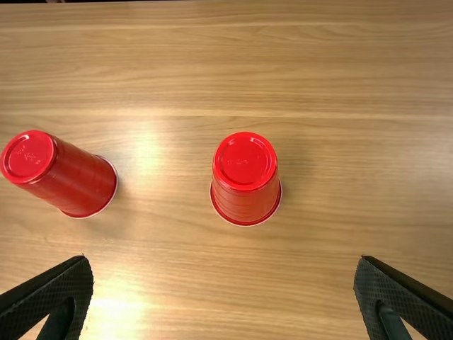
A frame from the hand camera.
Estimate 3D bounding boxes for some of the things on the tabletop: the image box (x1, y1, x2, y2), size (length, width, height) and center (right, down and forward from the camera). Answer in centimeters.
- red plastic cup: [210, 132, 282, 226]; [7.6, 7.5, 11.4]; [2.2, 2.2, 31.7] cm

